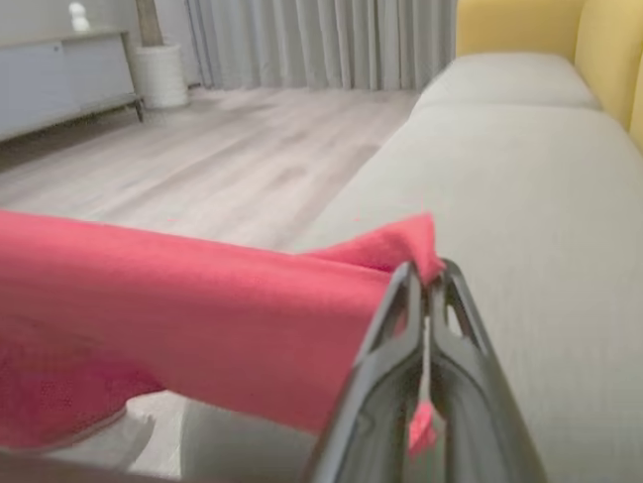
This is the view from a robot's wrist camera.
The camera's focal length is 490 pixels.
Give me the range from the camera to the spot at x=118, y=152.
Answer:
Maybe 2453 millimeters.
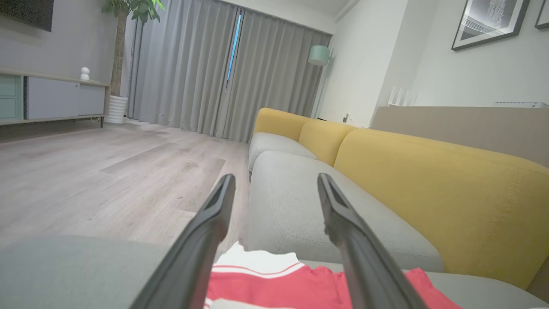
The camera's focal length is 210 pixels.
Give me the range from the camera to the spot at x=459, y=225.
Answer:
Maybe 650 millimeters.
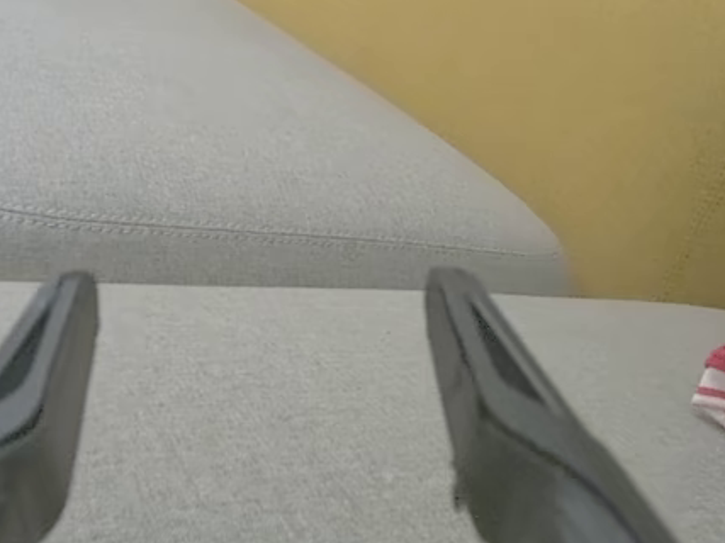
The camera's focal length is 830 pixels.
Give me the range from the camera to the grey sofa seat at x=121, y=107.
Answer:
Maybe 577 millimeters.
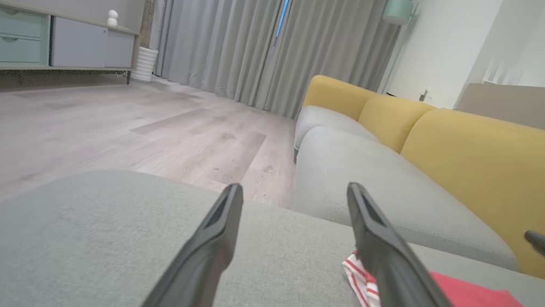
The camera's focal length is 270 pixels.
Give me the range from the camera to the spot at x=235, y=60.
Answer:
Maybe 3651 millimeters.
